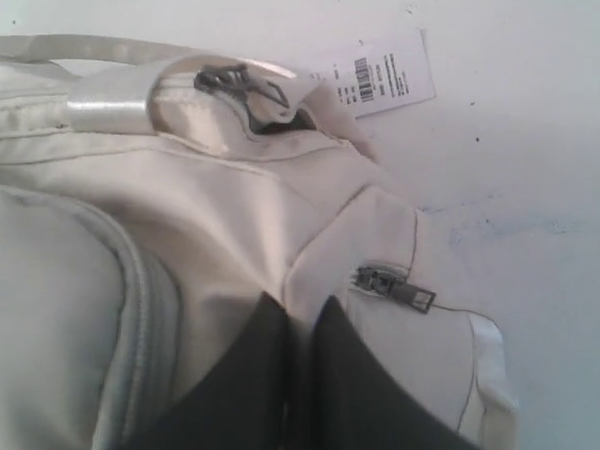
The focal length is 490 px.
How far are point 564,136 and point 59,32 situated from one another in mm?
387

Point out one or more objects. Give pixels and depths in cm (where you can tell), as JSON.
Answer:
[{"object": "white barcode label", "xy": [377, 75], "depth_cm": 31.8}, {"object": "metal strap clip", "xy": [231, 80]}]

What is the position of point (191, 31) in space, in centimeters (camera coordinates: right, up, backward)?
(-8.1, 14.5, -36.8)

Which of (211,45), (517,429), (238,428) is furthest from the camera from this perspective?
(211,45)

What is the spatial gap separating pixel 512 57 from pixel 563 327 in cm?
15.6

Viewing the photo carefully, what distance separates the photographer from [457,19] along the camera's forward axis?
305mm

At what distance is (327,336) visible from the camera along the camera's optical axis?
3.73 inches

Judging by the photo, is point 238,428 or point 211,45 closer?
point 238,428

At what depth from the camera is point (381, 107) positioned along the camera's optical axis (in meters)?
0.315

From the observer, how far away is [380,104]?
31.5 cm

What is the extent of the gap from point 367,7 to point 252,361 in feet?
0.976

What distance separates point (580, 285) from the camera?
0.272 m

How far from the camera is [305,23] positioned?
0.338m

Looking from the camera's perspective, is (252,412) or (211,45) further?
(211,45)

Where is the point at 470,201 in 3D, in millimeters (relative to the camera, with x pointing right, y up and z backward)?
(100, 14, -293)

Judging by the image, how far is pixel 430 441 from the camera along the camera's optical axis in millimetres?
65

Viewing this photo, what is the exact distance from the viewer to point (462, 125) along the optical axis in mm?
298

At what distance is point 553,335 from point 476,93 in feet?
0.473
